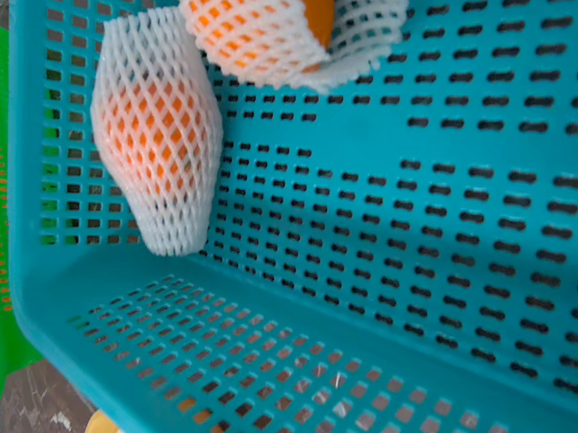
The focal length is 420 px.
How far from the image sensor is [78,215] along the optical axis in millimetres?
261

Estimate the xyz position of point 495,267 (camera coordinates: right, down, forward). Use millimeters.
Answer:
(86, 20, 182)

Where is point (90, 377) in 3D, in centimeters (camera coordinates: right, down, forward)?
(-9.5, 7.2, 18.8)

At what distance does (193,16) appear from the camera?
0.662 feet

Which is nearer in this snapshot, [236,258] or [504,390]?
[504,390]

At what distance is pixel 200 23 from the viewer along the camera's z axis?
0.200 m

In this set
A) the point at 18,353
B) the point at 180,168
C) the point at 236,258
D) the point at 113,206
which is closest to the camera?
the point at 180,168

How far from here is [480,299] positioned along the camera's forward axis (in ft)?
0.599

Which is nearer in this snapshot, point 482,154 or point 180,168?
point 482,154

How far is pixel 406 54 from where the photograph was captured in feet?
0.661

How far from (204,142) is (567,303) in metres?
0.184

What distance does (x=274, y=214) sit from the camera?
0.826ft

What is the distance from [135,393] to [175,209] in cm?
9.5

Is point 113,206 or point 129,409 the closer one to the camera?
point 129,409

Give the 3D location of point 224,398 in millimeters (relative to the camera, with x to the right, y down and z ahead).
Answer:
(-44, 113, 267)

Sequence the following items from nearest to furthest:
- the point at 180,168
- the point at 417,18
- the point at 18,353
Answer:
the point at 417,18, the point at 180,168, the point at 18,353

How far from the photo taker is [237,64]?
0.198 metres

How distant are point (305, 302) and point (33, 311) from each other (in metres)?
0.163

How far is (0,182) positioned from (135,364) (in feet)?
0.814

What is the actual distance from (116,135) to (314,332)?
145 millimetres

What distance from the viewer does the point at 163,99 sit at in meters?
0.222

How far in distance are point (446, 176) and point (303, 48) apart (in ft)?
0.265

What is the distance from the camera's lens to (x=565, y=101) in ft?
0.544
